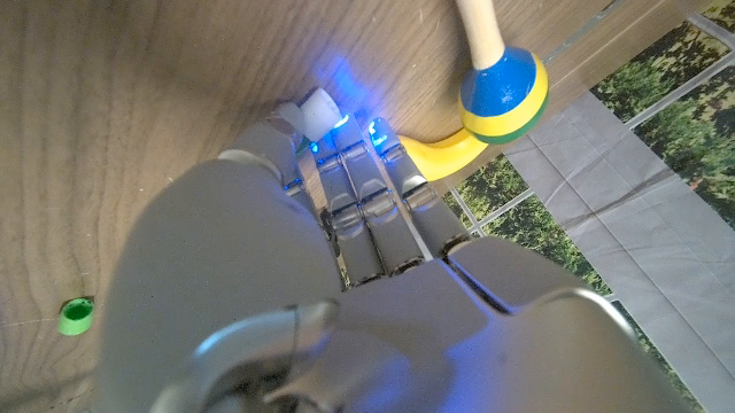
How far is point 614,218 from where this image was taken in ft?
1.389

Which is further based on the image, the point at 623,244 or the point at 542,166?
the point at 542,166

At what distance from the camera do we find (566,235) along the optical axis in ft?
1.518

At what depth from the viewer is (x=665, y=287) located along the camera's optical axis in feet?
1.266

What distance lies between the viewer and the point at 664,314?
38.6 cm

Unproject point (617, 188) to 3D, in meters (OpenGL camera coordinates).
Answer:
(0.421, 0.036, -0.423)

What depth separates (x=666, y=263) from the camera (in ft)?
1.266

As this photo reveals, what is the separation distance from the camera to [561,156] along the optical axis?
18.38 inches

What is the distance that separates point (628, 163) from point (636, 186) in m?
0.036

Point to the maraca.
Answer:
[502,98]

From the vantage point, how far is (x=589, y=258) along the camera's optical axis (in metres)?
0.442

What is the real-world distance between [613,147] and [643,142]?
0.110 ft

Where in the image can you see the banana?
(442, 155)

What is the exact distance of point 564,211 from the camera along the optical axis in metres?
0.465

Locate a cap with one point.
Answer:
[76, 314]

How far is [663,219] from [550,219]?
0.451 feet

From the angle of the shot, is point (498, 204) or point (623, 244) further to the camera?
point (498, 204)

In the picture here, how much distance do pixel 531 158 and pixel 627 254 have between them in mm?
203

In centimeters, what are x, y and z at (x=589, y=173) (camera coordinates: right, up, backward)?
(39.6, 6.2, -44.5)
